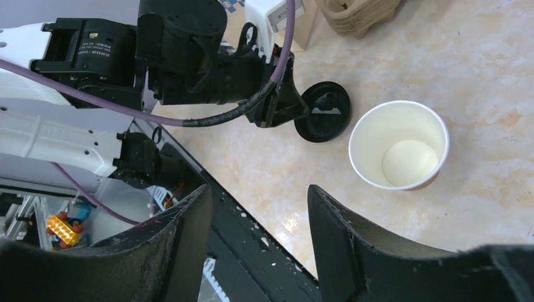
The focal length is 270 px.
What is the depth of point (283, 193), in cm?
42.1
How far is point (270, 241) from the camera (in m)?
0.409
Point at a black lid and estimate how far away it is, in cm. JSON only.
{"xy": [325, 97], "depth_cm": 40.5}
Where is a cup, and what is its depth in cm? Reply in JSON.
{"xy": [399, 141], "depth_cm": 34.2}
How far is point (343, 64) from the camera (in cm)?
42.1
